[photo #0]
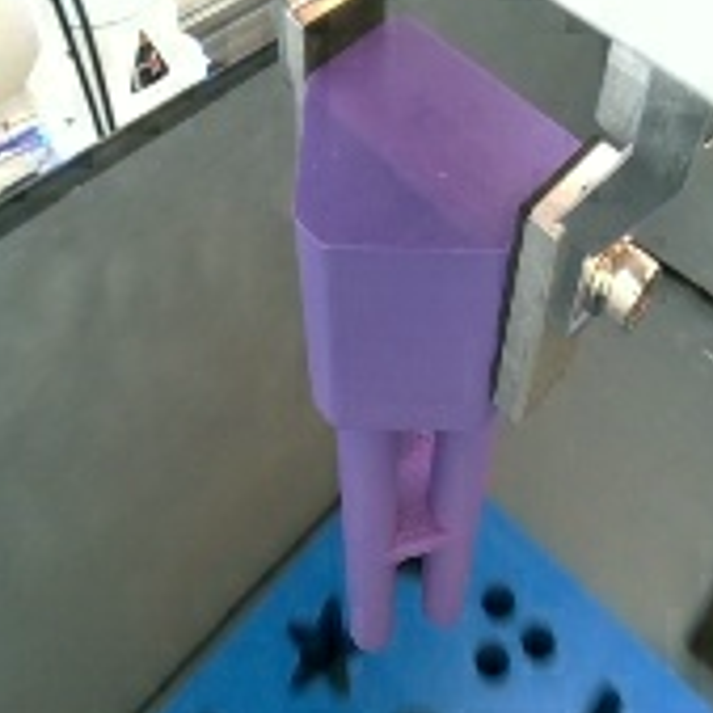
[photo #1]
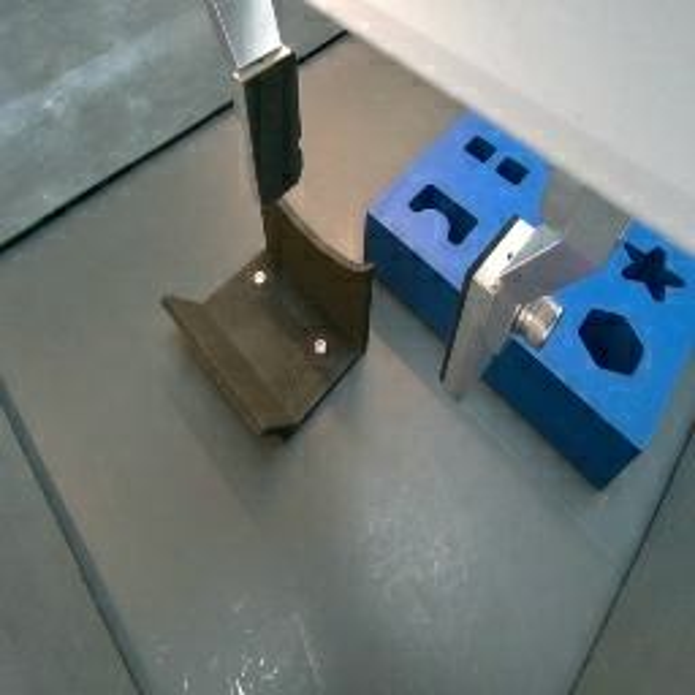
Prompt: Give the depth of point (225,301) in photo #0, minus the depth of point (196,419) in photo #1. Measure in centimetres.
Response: 10.1

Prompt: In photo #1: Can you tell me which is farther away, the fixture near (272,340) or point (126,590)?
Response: fixture near (272,340)

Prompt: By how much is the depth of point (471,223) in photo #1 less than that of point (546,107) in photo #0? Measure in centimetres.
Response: 21.9

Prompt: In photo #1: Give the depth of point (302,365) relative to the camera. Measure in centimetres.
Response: 32.9

